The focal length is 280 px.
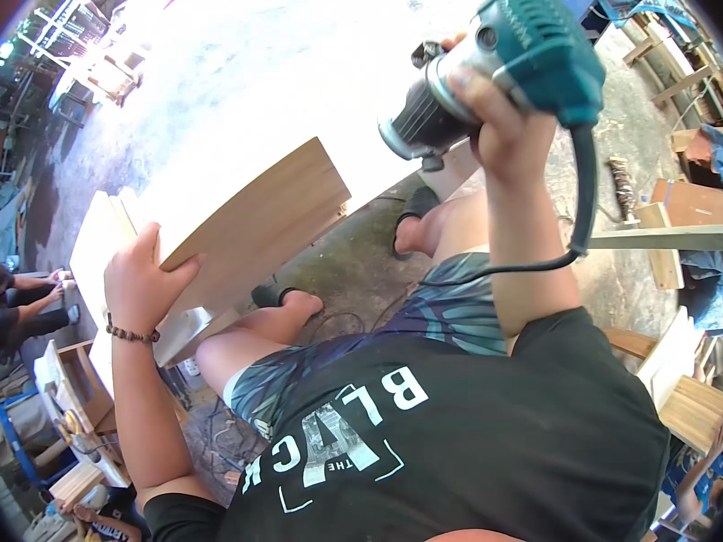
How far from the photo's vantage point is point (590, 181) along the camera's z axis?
0.111 metres

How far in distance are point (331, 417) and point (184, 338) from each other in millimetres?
494

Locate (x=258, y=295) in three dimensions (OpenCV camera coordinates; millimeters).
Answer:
(-385, 88, 992)

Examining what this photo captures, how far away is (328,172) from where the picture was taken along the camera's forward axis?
325 millimetres

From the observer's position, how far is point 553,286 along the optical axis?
9.65 inches

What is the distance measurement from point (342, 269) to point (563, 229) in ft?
3.124

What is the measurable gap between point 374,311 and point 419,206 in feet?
1.360

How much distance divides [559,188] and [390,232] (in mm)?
776

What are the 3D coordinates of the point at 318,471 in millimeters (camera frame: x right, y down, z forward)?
(-38, 176, 197)

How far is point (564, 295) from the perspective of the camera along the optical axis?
0.247m

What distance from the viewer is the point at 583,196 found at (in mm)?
115

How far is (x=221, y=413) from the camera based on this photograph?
111.0 centimetres

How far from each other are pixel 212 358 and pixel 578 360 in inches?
25.67

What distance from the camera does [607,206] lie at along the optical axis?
903mm

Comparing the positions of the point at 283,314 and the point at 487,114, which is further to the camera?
the point at 283,314

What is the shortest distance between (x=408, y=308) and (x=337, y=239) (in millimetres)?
586

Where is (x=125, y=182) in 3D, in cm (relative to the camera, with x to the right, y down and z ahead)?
(-137.9, -53.7, 113.3)

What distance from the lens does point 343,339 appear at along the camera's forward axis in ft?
1.700

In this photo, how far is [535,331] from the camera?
0.249 meters
